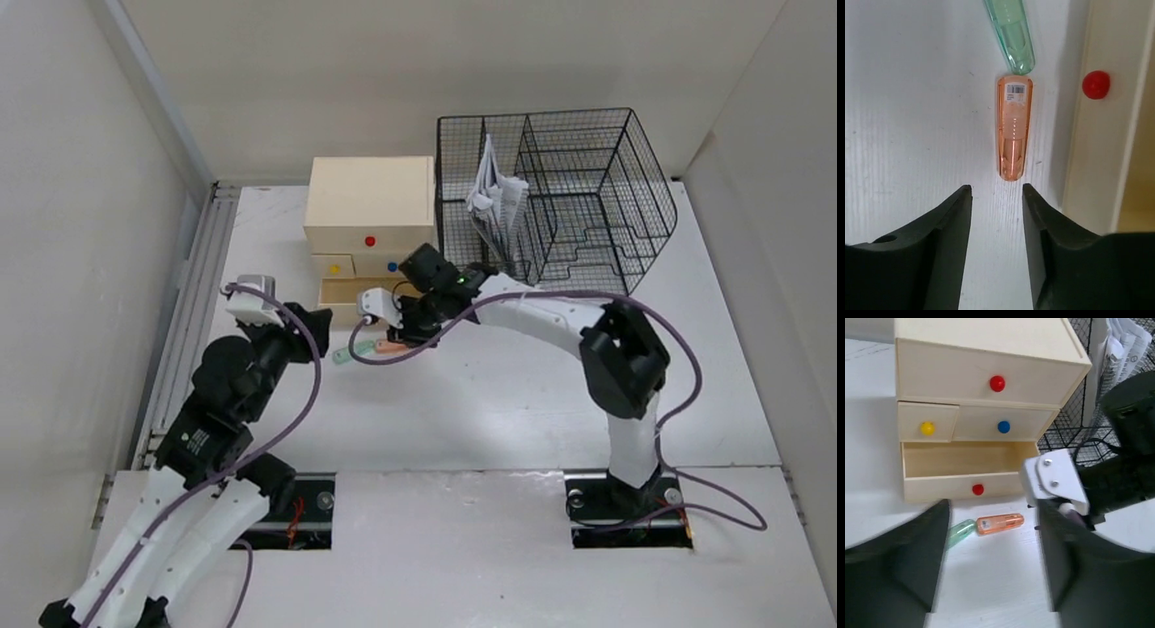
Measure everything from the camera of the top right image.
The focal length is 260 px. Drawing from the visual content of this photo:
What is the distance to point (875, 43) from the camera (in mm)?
182

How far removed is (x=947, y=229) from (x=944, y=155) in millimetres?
122

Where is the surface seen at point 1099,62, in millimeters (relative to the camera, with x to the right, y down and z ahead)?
(70, -65, 177)

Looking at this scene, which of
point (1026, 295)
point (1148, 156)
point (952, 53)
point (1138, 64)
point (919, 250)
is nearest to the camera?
point (919, 250)

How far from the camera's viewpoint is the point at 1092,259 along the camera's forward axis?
0.040m

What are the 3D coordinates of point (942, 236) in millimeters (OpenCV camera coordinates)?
(-19, 27, 83)

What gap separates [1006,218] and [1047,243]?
16.4 centimetres

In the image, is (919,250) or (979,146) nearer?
(919,250)

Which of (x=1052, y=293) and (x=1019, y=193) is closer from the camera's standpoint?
(x=1052, y=293)

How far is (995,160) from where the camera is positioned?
212mm

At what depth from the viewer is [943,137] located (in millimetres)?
203

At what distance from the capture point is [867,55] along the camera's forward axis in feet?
0.602

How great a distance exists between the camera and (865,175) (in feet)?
0.671

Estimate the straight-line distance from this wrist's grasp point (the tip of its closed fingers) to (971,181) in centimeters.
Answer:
7.0

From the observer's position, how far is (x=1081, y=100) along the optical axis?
0.201m

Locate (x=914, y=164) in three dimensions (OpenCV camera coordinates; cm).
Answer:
(-6.8, 0.8, 20.6)

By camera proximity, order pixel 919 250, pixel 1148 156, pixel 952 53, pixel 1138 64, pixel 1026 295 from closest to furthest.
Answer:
1. pixel 919 250
2. pixel 1138 64
3. pixel 952 53
4. pixel 1148 156
5. pixel 1026 295

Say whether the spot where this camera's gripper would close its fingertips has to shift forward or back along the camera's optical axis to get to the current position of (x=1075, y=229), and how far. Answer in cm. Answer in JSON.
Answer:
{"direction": "back", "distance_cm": 6.8}

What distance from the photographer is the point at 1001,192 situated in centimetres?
22.0

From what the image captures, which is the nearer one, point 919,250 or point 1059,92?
point 919,250

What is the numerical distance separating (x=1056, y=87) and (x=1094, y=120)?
0.141ft

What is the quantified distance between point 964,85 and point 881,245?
0.495ft

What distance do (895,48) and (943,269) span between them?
6.38 inches

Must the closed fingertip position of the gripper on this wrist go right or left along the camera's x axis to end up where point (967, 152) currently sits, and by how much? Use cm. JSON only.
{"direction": "left", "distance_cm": 2.4}

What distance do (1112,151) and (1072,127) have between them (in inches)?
2.35

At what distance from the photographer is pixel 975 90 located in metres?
0.197

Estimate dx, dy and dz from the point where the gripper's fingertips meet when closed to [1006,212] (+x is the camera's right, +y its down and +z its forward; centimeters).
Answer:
(0.8, 3.1, 7.6)
